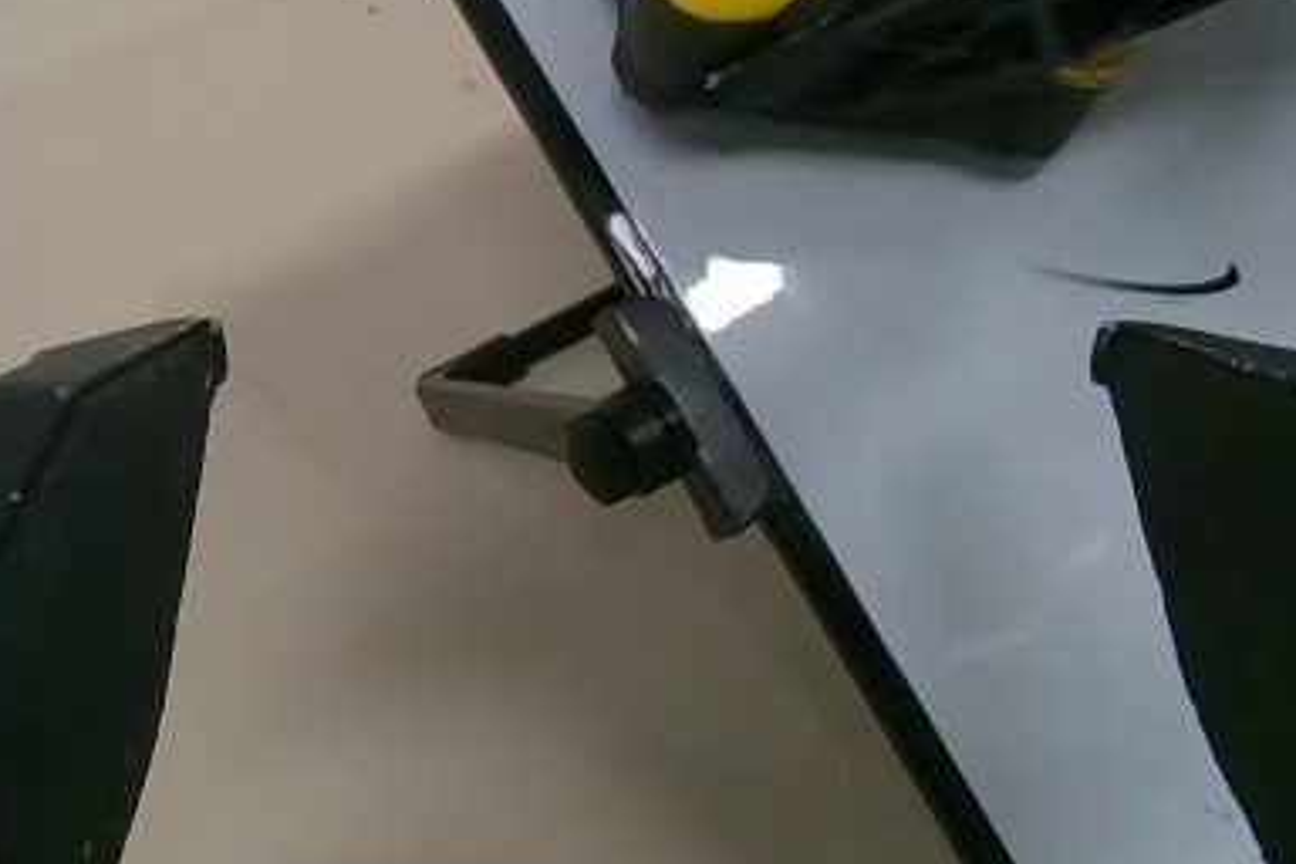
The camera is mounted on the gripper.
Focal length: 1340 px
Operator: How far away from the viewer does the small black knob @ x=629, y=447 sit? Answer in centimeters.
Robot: 17.0 cm
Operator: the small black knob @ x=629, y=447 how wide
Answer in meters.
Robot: 0.015 m
